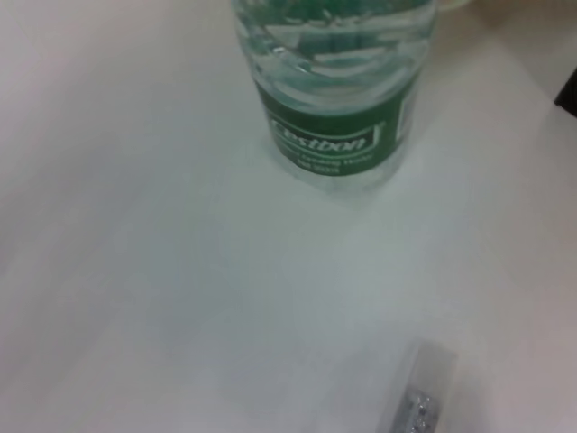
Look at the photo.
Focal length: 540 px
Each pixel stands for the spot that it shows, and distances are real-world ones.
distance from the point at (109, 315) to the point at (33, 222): 2.4 in
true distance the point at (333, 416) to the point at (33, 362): 5.1 in
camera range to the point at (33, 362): 9.3 in
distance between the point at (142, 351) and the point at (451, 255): 5.3 in
